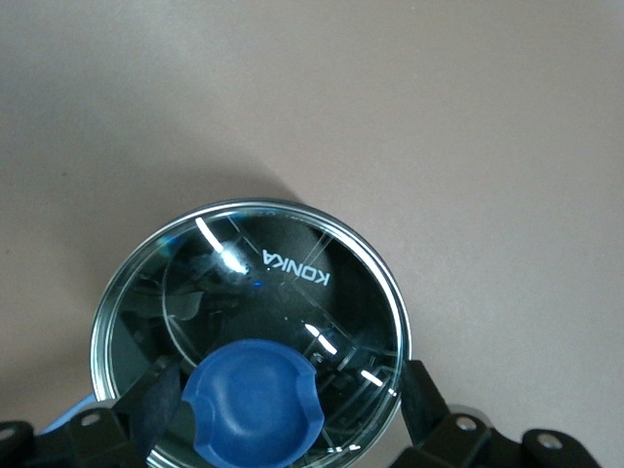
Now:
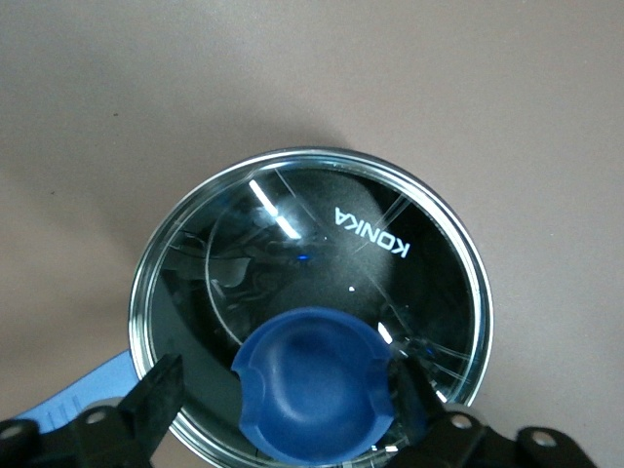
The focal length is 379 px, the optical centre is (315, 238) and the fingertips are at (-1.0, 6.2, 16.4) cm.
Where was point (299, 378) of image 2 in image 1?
[243, 400]
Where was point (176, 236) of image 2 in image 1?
[132, 280]
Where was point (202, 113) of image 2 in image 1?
[146, 166]
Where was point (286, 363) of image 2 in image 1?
[230, 388]
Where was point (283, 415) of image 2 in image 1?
[232, 433]
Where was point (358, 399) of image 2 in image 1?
[294, 412]
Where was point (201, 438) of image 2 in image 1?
[165, 462]
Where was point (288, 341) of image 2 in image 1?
[229, 370]
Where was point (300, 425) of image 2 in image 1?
[248, 439]
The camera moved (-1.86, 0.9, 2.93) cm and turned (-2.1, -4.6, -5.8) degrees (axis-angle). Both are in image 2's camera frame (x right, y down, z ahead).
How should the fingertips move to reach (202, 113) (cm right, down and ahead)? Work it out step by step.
Same point in image 1: (146, 166)
Lens distortion: small
With the camera's turn undone = (146, 166) rotated by (2.1, 4.6, 5.8) degrees = (189, 139)
Disparity in y = 139 − 113 = 26 px
Pixels from centre = 139 − 238 = -99 px
Depth = (focal length × move down − pixels from centre × move ahead) ÷ disparity = (379 × 0.9 − (-99) × 2.93) ÷ 26 = (341.1 − (-290.07)) ÷ 26 = 631.17 ÷ 26 = 24.3 cm
Right of the camera = (x − centre x) × depth ÷ focal length = (202 − 315) × 24.3 ÷ 379 = -7.2 cm
Down from the camera = (y − centre y) × depth ÷ focal length = (113 − 238) × 24.3 ÷ 379 = -8.0 cm
From the fingertips = (right, down, depth) − fingertips = (-7.2, -8.0, 24.3) − (-1.0, 6.2, 16.4) = (-6.2, -14.2, 7.9) cm
Between the fingers? no
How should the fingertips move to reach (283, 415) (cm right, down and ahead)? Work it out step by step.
Same point in image 1: (232, 433)
Lens distortion: small
With the camera's turn undone = (232, 433) rotated by (2.1, 4.6, 5.8) degrees = (247, 405)
Disparity in x = 247 − 283 = -36 px
Pixels from centre = 247 − 315 = -68 px
Depth = (focal length × move right − pixels from centre × move ahead) ÷ disparity = (379 × (-1.86) − (-68) × 2.93) ÷ (-36) = (-704.94 − (-199.24)) ÷ (-36) = -505.7 ÷ (-36) = 14.0 cm
Right of the camera = (x − centre x) × depth ÷ focal length = (283 − 315) × 14.0 ÷ 379 = -1.2 cm
Down from the camera = (y − centre y) × depth ÷ focal length = (415 − 238) × 14.0 ÷ 379 = 6.5 cm
From the fingertips = (right, down, depth) − fingertips = (-1.2, 6.5, 14.0) − (-1.0, 6.2, 16.4) = (-0.2, 0.3, -2.4) cm
Between the fingers? yes
